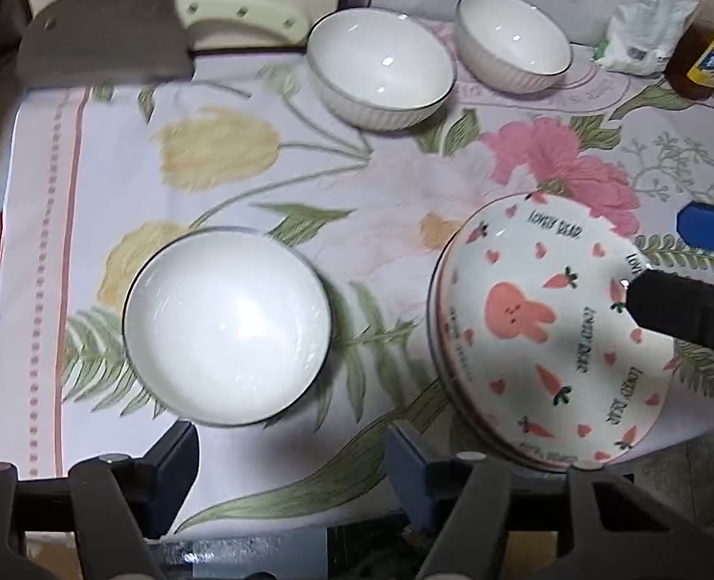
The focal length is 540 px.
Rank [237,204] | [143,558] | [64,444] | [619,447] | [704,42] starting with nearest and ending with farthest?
[143,558] → [64,444] → [619,447] → [237,204] → [704,42]

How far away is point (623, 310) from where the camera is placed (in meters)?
0.397

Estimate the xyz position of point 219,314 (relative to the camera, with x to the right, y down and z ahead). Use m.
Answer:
(-0.088, 0.016, 0.337)

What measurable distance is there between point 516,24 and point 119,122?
0.391 m

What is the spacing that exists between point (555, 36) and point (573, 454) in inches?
15.38

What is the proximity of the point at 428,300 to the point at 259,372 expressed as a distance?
0.404 ft

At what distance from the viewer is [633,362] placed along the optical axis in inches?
14.88

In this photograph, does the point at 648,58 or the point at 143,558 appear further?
the point at 648,58

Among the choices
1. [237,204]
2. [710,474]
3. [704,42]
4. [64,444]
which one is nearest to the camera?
[64,444]

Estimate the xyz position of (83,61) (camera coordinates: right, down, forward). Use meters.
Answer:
(-0.222, -0.196, 0.380)

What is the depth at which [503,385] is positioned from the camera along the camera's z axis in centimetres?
35.3

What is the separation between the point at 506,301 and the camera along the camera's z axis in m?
0.380

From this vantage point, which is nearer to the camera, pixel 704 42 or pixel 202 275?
pixel 202 275

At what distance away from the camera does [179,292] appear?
1.044ft

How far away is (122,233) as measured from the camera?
363mm

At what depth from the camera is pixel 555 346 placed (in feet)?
1.231

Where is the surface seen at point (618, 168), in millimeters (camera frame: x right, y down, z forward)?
(269, -123, 493)

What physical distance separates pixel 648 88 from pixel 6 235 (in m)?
0.697

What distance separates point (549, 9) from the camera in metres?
0.517

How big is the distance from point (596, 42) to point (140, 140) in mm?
536

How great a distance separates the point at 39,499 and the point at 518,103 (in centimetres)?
51.7

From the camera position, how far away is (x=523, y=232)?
39.7 centimetres
